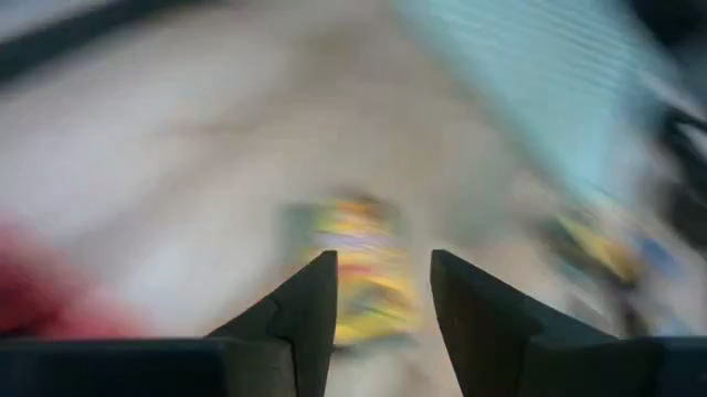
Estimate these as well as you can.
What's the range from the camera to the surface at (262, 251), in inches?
10.4 in.
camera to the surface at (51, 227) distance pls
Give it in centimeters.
21.1 cm.
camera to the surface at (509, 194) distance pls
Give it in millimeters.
404 mm.
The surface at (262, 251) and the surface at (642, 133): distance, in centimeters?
66.4 cm.
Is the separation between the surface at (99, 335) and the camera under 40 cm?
Yes.
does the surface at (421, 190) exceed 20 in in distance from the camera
No.
